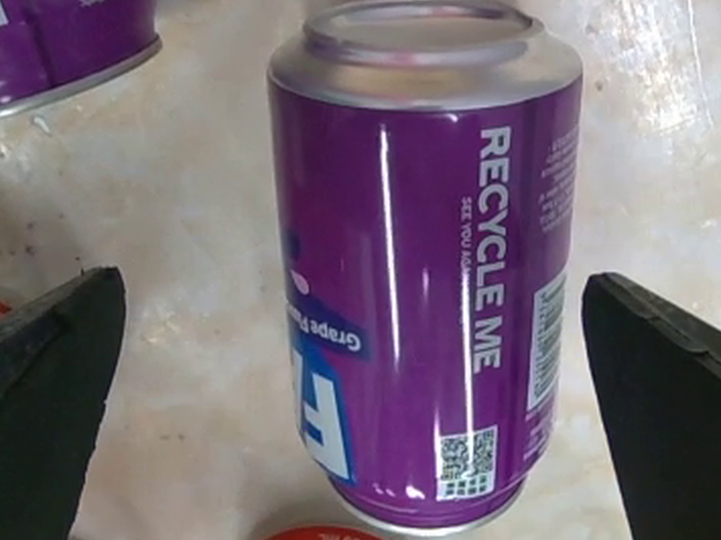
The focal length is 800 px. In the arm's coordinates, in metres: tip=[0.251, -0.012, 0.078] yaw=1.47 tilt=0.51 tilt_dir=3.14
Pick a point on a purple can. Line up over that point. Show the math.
Purple can: pixel (429, 273)
Spot straight below the gripper: (357, 271)
Gap right in the image ≈ 0.014 m
Gap up in the image ≈ 0.001 m
Image right, in the arm's axes = (cos(yaw), sin(yaw)) = (cos(1.47), sin(1.47)) = (0.101, 0.995)
Image up, in the arm's axes = (-sin(yaw), cos(yaw)) = (-0.995, 0.101)
Move = gap right × image right + gap up × image up = 0.014 × (0.101, 0.995) + 0.001 × (-0.995, 0.101) = (0.000, 0.014) m
Target = tip + move = (0.251, -0.012) + (0.000, 0.014) = (0.251, 0.002) m
Distance to move = √(0.000² + 0.014²) = 0.014 m
Lined up to begin with (within 0.02 m)? 0.014 < 0.02, so yes
